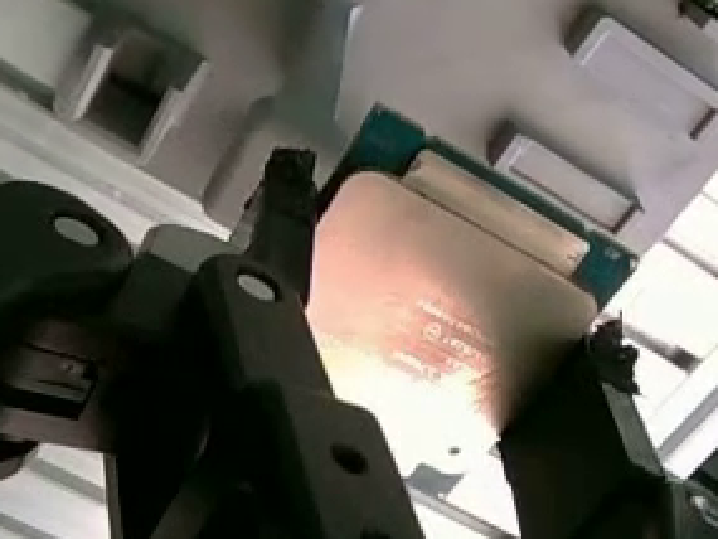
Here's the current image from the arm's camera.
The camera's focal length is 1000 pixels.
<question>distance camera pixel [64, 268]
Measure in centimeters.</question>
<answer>9.9 cm.</answer>
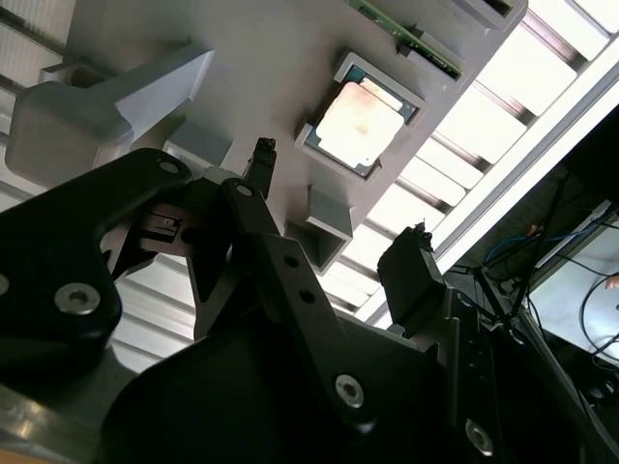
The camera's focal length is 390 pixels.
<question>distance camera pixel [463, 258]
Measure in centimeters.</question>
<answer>135.9 cm.</answer>
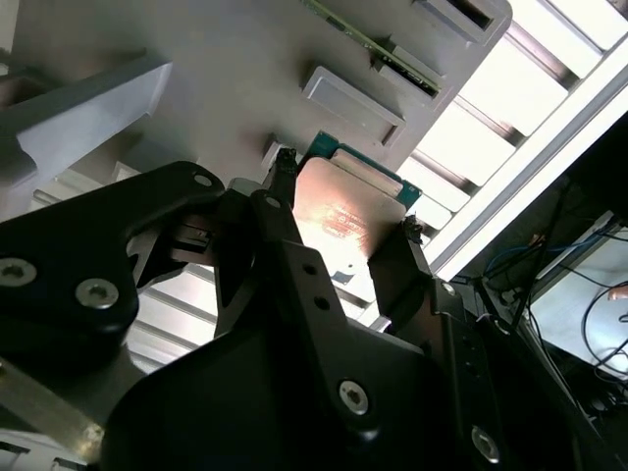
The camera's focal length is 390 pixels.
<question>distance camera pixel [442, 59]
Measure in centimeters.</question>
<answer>20.5 cm.</answer>
